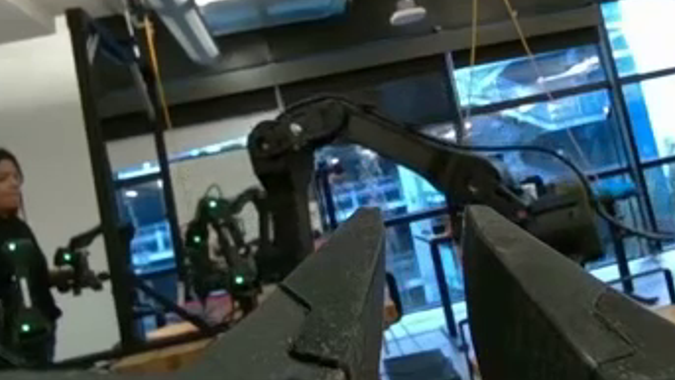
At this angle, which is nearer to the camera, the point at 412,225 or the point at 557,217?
the point at 557,217

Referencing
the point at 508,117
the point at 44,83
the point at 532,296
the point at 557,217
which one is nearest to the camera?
the point at 532,296

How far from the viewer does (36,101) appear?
11.995ft

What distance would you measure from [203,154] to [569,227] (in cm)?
390.3

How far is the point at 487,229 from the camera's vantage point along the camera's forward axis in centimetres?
9.5

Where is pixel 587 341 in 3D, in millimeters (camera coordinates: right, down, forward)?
(25, 15, 65)

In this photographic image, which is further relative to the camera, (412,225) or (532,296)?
(412,225)

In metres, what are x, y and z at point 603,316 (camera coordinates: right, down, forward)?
(0.029, 0.014, 0.069)

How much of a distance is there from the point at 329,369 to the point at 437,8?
4.700m

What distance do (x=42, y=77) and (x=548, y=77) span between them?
325.1 centimetres

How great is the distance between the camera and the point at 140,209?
13.516ft

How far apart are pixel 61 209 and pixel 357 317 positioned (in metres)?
3.801

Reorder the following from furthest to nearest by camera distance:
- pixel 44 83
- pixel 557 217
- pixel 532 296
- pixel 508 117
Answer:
pixel 508 117 > pixel 44 83 > pixel 557 217 > pixel 532 296

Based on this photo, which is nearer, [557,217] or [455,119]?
[557,217]

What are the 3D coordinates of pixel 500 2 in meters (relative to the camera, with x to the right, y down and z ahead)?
(1.187, -1.356, 4.494)

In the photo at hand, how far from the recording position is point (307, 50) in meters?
4.504

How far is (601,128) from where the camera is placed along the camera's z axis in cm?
435.4

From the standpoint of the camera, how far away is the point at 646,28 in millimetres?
4383

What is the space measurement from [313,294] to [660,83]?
489.5 centimetres

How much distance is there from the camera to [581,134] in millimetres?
4362

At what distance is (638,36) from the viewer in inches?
172.66

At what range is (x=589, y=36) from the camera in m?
4.425

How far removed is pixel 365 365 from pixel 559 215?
1.918 feet
